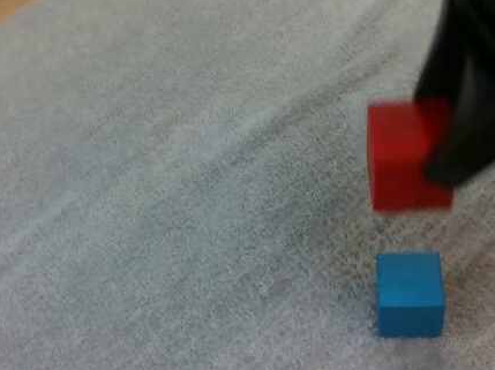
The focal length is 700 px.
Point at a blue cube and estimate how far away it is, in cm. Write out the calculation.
Pixel: (410, 294)
Endpoints: (410, 254), (410, 337)
Span in pixels = 337 − 254 = 83 px
Physical span ≈ 4.9 cm
Distance from the camera = focal length × physical span / span in pixels = 700 × 4.9 / 83 = 41.3 cm
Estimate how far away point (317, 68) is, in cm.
56.8
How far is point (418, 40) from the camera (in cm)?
56.6
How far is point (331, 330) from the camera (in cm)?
43.2
